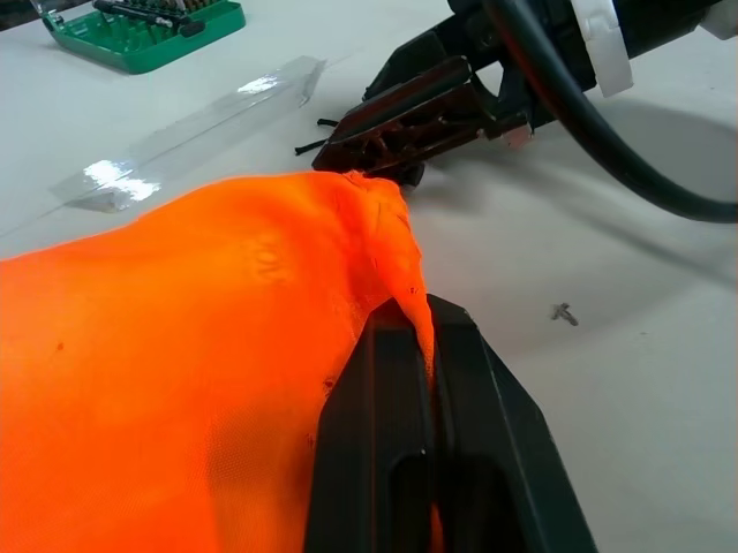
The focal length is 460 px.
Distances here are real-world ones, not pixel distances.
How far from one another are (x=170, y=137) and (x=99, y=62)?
182mm

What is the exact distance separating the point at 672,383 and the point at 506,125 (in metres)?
0.087

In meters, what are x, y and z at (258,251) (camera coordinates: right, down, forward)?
(-0.030, -0.008, 0.127)

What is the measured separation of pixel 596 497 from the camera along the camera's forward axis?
9.8cm

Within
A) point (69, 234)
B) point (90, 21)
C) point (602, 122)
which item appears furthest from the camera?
point (90, 21)

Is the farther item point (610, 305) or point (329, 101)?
point (329, 101)

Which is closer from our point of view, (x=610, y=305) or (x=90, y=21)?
(x=610, y=305)

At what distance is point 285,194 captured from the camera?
0.428 ft

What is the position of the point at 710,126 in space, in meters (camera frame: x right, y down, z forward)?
(0.139, -0.062, 0.181)

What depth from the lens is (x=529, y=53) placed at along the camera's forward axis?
82mm

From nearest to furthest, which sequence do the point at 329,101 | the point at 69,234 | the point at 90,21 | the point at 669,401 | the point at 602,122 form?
the point at 602,122 → the point at 669,401 → the point at 69,234 → the point at 329,101 → the point at 90,21

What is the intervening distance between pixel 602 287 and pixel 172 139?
0.731ft

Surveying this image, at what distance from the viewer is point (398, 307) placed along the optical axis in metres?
0.081

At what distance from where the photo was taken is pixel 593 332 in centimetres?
12.7

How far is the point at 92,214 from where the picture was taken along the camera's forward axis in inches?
8.17

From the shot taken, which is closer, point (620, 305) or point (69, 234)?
point (620, 305)

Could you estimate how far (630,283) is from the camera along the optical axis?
137mm

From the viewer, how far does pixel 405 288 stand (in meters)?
0.085

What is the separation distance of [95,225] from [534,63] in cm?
19.3

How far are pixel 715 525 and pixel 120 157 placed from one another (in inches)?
10.92

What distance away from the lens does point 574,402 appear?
4.46 inches

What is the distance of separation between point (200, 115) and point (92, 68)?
0.165m

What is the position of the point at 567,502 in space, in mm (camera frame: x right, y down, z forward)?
(24, 27, 55)
